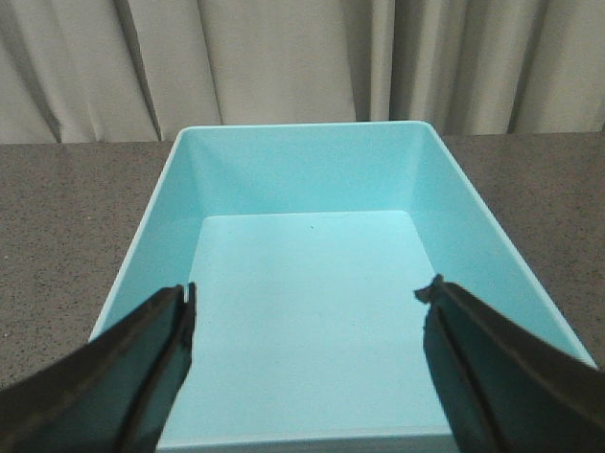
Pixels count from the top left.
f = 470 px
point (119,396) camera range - 8.0 centimetres
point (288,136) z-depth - 45.2 centimetres
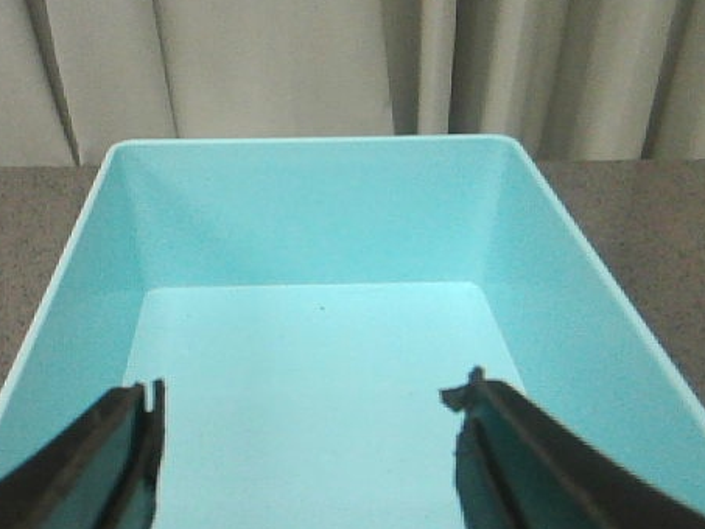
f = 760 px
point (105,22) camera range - 57.3 centimetres
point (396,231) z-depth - 48.5 centimetres
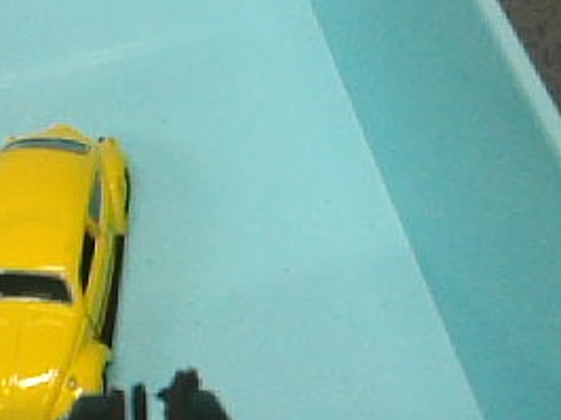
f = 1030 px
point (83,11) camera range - 37.9 centimetres
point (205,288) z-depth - 32.1 centimetres
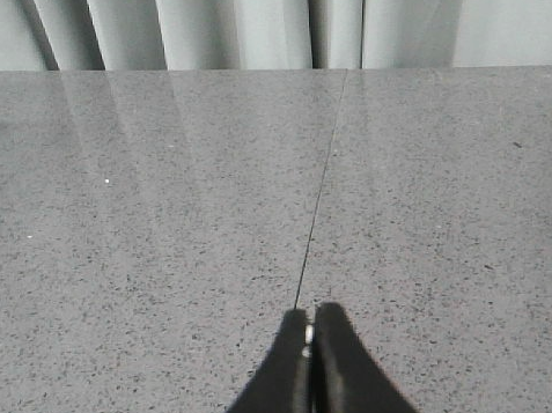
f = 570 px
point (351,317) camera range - 34.9 centimetres
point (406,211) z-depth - 43.4 centimetres
